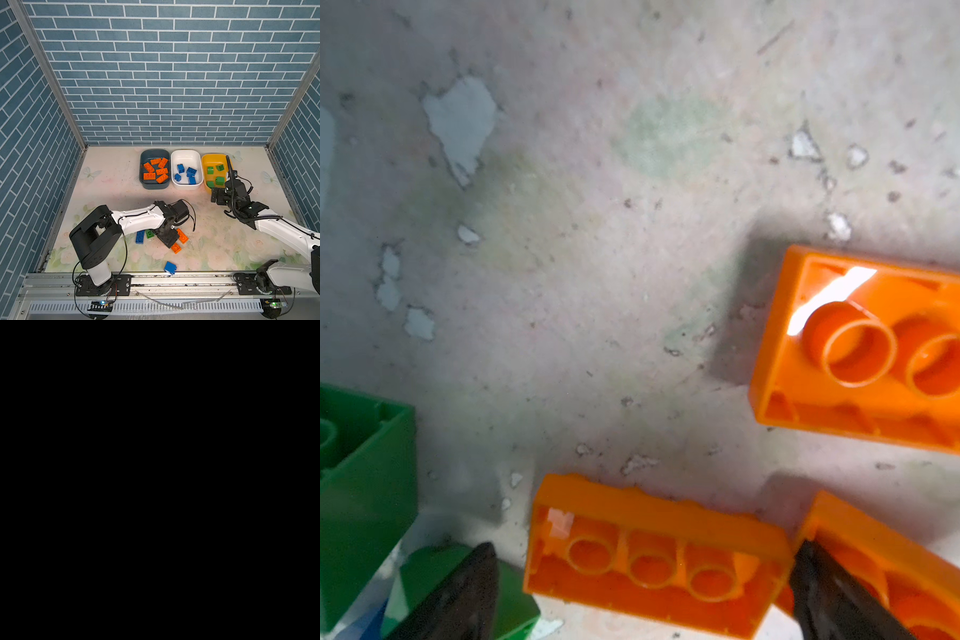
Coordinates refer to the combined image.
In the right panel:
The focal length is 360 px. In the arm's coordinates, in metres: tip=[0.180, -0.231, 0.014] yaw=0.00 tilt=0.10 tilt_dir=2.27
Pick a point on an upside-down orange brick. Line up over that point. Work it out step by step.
Upside-down orange brick: pixel (654, 558)
Going straight down, the gripper lands at: (641, 553)
Offset right in the image ≈ 0.003 m
Offset up in the image ≈ -0.002 m
Image right, in the arm's axes = (cos(yaw), sin(yaw)) = (cos(0.00), sin(0.00)) = (1.000, 0.000)
Image up, in the arm's axes = (-sin(yaw), cos(yaw)) = (0.000, 1.000)
Move = offset right · image right + offset up · image up = 0.003 · (1.000, 0.000) + (-0.002) · (0.000, 1.000) = (0.003, -0.002) m
New position = tip + move = (0.180, -0.231) + (0.003, -0.002) = (0.183, -0.233) m
Distance to move = √(0.003² + (-0.002)²) = 0.004 m
Already lined up (within 0.02 m)? 0.004 < 0.02, so yes
